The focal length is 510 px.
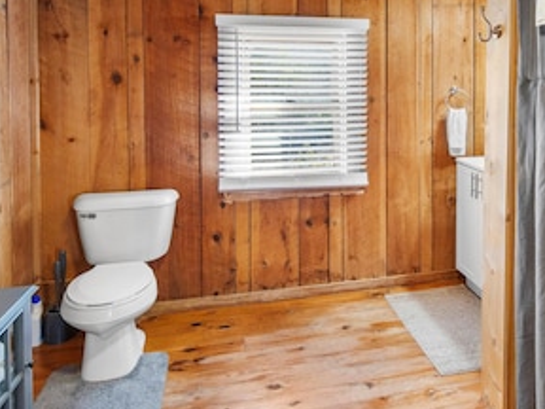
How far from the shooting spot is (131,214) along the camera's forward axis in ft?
9.86

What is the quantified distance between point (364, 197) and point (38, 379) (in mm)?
1988

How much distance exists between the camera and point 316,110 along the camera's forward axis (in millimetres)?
3249

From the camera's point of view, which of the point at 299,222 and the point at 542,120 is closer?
the point at 542,120

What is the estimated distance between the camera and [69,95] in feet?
10.5

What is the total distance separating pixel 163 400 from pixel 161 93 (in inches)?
67.6

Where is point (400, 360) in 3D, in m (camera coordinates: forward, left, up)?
(2.55, -0.66, -0.78)

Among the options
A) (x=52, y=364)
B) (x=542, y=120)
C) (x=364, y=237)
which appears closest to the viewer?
(x=542, y=120)

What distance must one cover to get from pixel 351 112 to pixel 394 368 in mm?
1602

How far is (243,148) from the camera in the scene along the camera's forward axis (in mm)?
3263

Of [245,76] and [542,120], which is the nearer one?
[542,120]

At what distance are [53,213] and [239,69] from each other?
4.44 ft

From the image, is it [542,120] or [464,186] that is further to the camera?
[464,186]

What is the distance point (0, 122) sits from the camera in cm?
272

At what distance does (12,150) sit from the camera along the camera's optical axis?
2.87 m

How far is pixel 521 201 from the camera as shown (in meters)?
1.63

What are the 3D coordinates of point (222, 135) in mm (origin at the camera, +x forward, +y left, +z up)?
(3264, 276, 442)

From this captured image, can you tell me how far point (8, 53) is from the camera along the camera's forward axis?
2777 mm

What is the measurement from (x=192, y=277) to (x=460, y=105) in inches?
83.2

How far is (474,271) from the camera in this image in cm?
311

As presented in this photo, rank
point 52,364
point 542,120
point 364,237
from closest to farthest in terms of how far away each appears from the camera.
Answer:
1. point 542,120
2. point 52,364
3. point 364,237

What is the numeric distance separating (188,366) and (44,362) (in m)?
0.75

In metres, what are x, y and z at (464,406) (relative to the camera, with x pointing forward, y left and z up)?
(2.12, -0.83, -0.86)
